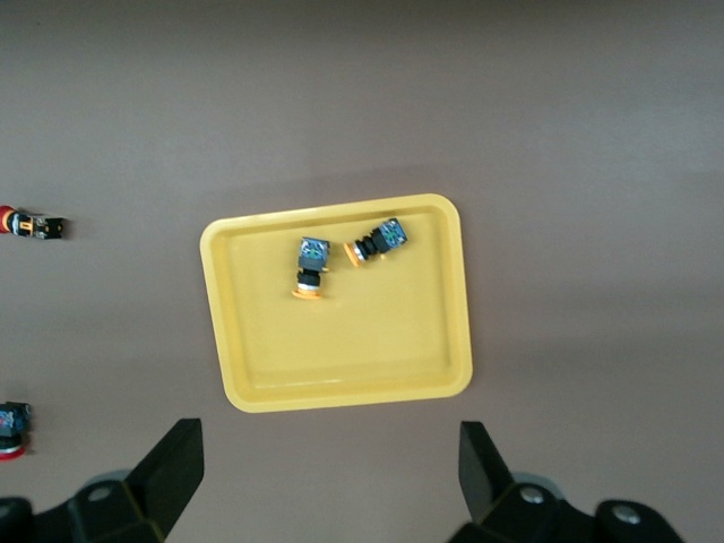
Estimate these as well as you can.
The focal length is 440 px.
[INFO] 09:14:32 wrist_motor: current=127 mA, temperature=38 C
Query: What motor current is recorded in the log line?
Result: 127 mA
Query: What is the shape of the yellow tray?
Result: The yellow tray is rectangular with rounded corners.
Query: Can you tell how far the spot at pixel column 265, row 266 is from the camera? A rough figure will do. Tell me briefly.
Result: 593 millimetres, roughly.
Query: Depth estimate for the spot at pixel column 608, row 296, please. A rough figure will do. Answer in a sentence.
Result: It's about 566 millimetres away.
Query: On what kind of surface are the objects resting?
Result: The objects are on a plain, grey, flat surface.
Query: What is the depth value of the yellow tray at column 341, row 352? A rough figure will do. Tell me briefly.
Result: Close to 604 millimetres.
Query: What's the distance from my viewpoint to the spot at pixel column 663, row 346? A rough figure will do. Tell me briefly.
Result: Roughly 570 millimetres.
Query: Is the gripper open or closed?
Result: It is open.
